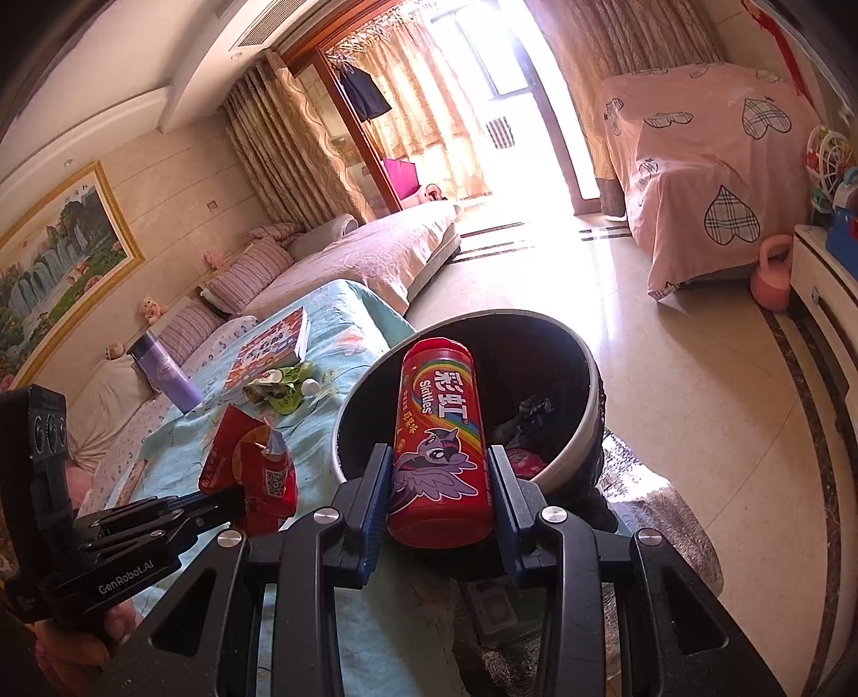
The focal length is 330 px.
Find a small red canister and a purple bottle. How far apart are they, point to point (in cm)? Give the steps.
Small red canister: at (439, 506), depth ≈ 9.0 cm
Purple bottle: at (165, 376), depth ≈ 49.4 cm
Offset across the image ≈ 53.9 cm
Depth offset = 49.4 − 9.0 = 40.4 cm
Straight-line distance = √(offset across the image² + depth offset²) = √(53.9² + 40.4²) = 67.4 cm
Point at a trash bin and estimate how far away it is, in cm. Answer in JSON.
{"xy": [523, 351], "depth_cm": 29.6}
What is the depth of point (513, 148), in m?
2.754
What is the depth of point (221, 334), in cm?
162.2
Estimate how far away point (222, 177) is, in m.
2.174
